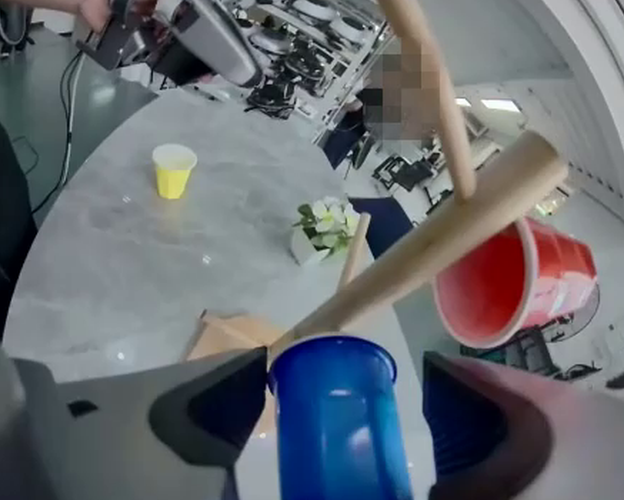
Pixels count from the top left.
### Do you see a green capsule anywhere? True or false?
False.

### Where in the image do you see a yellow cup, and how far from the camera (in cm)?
176,172, 31.3 cm

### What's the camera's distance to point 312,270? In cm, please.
43.8 cm.

